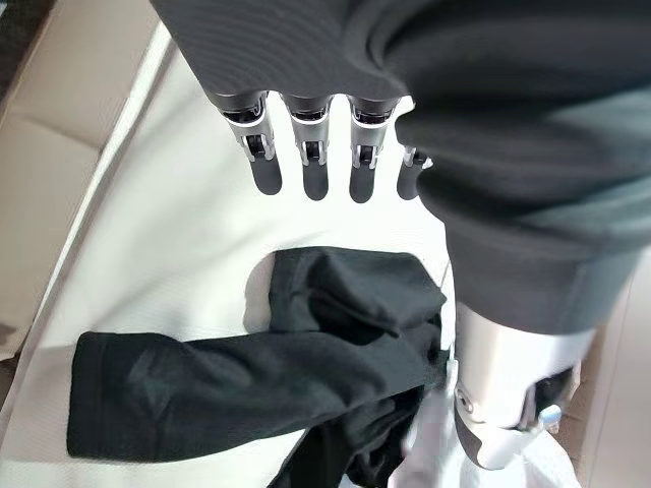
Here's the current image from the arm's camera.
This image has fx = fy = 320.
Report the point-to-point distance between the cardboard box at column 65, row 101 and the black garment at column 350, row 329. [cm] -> 34.3 cm
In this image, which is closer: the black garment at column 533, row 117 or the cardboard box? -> the black garment
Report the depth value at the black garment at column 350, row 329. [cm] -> 29.6 cm
